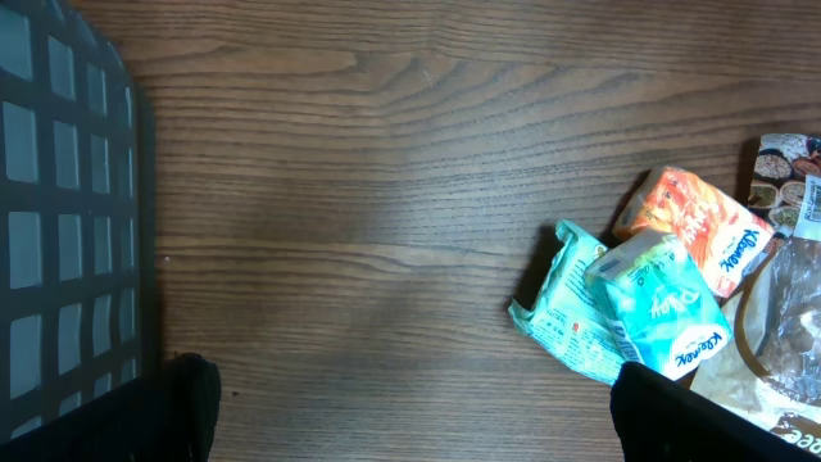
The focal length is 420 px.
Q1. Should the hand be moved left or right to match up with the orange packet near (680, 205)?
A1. I'm going with right.

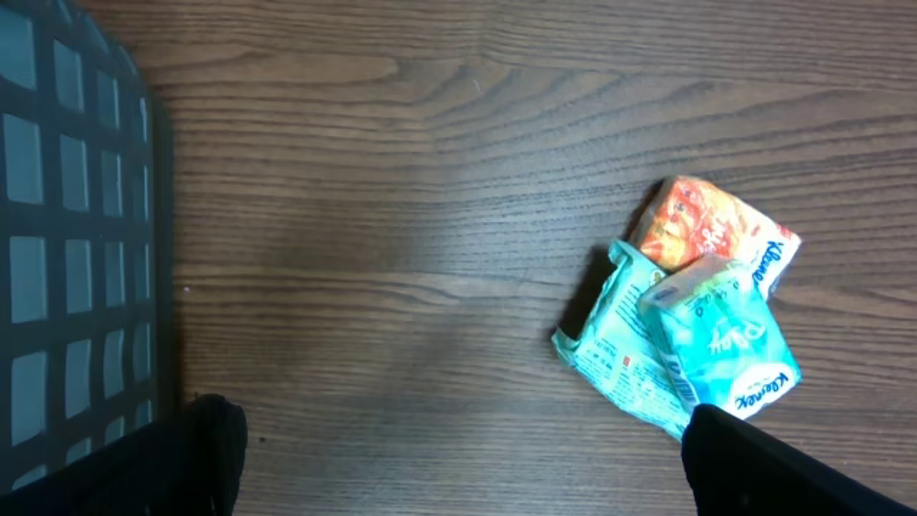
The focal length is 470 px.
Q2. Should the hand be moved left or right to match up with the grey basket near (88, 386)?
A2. I'm going with left.

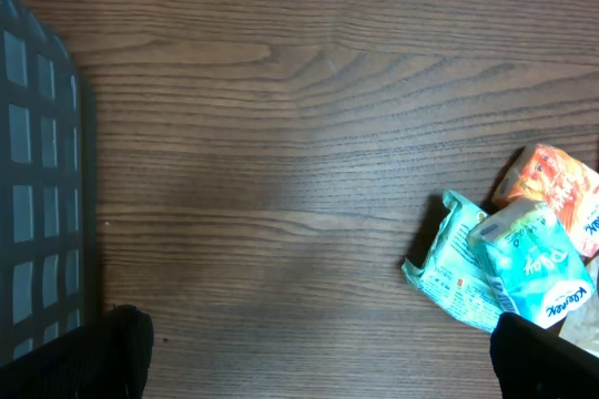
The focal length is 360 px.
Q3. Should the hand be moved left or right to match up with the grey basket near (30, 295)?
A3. I'm going with left.

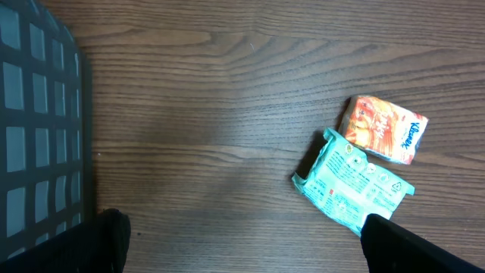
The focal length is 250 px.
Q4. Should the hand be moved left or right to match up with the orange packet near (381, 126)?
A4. I'm going with right.

